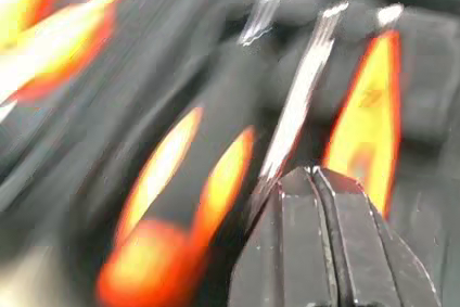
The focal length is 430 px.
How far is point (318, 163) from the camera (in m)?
0.124
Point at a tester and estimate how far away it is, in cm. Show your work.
Pixel: (365, 120)
Endpoints: (340, 113), (401, 125)
Span in pixels = sqrt((401 - 340)**2 + (125 - 113)**2) = 62 px
Physical span ~ 2.0 cm
Depth = focal length * physical span / span in pixels = 430 * 2.0 / 62 = 13.9 cm
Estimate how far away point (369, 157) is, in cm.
12.0
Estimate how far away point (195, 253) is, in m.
0.102
